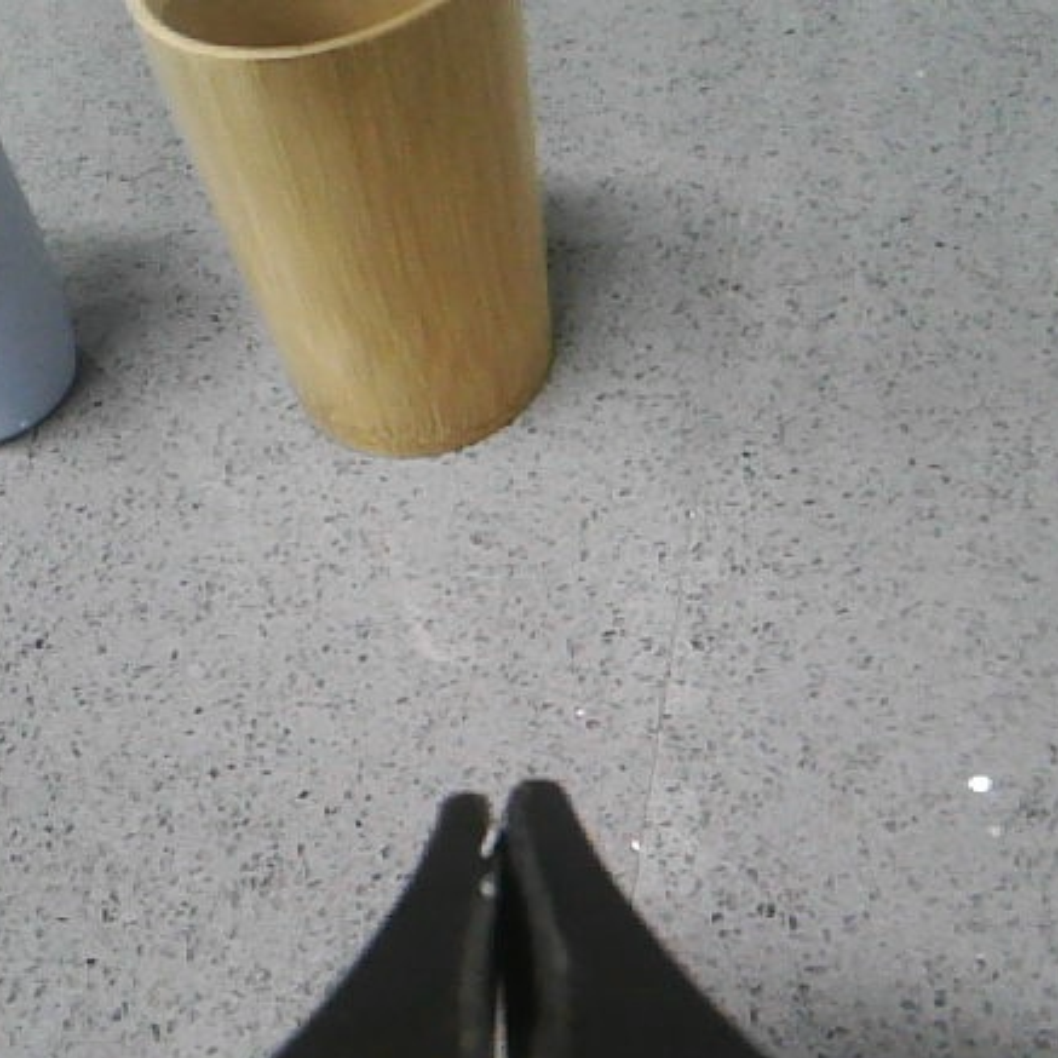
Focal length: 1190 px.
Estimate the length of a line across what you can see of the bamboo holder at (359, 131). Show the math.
Real span ≈ 7.6 cm
Edge pixels: (225, 232), (539, 203)
Apparent span = √((539 − 225)² + (232 − 203)²) = 315 px
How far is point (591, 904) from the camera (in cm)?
9.0
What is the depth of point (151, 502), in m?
0.34
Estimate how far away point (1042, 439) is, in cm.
31.6
